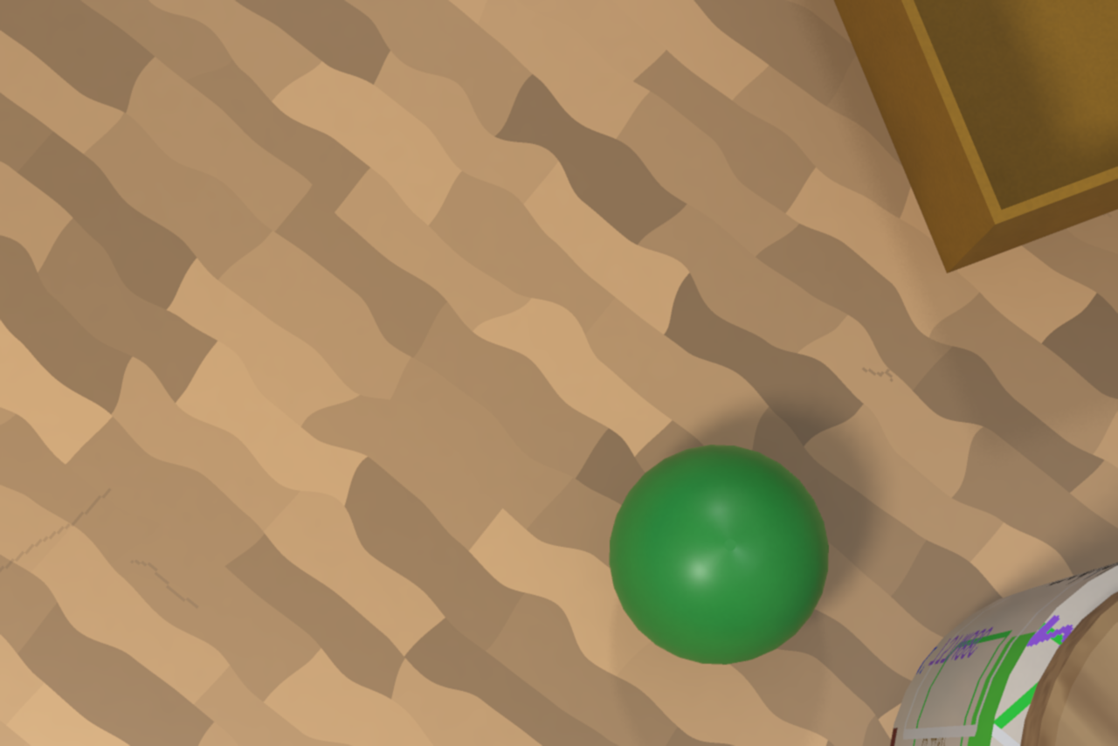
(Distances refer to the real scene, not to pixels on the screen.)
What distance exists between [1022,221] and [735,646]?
93 millimetres

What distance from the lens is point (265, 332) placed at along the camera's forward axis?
0.463m

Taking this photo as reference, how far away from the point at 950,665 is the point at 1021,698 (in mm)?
59

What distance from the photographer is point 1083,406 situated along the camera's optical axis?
466 millimetres

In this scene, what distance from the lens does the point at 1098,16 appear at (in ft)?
1.560

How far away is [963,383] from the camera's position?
46.6 centimetres

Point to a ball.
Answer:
[719,555]

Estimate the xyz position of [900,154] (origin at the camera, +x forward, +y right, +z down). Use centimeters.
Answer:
(47.0, 6.7, -4.3)

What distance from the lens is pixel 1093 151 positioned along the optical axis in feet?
1.545

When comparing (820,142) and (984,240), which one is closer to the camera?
(984,240)

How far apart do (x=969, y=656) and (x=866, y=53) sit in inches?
4.97

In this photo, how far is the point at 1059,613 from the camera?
0.365 meters

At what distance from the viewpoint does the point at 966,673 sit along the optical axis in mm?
400

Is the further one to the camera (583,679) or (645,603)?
(583,679)

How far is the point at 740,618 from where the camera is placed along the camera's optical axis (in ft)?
1.384

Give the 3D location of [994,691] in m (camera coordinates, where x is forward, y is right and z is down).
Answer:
(0.370, 0.067, 0.049)

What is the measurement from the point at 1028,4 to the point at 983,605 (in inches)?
4.66
